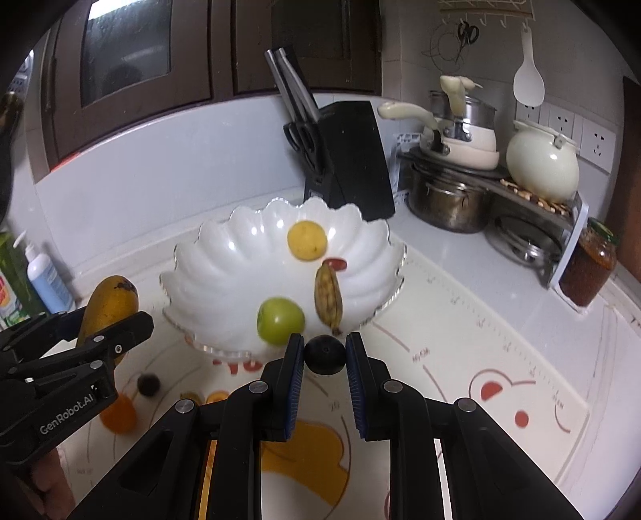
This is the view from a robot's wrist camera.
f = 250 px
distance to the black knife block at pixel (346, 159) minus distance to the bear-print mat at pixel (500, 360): 5 in
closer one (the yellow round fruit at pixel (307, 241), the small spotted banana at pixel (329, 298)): the small spotted banana
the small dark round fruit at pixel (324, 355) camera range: 4 in
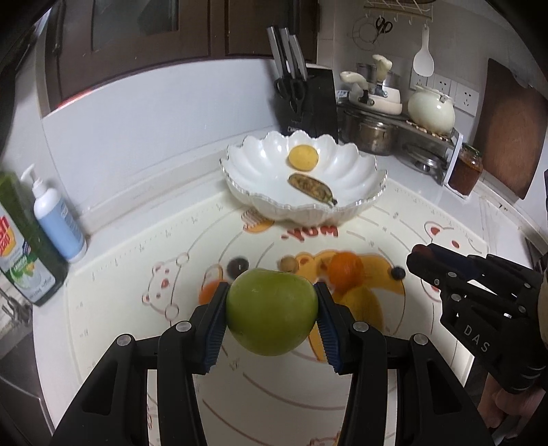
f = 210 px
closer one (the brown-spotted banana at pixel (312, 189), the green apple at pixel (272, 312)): the green apple
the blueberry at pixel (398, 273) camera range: 9 in
